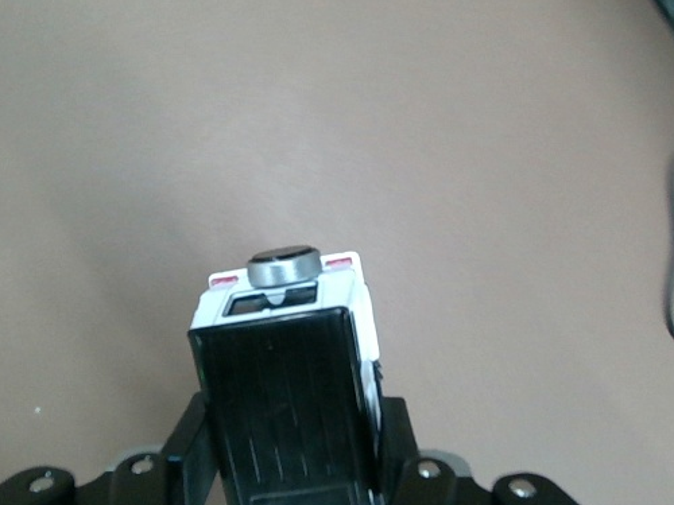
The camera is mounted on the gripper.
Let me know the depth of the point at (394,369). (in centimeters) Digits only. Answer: 32.1
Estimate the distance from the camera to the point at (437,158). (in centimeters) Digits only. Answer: 32.6
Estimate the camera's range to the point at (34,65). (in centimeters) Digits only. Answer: 29.3
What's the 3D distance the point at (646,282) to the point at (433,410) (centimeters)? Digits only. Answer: 16.8
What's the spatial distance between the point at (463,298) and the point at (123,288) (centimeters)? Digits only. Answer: 20.3
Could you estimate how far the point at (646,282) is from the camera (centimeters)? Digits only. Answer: 34.6
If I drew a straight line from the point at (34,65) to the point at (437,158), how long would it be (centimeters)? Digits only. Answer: 24.4
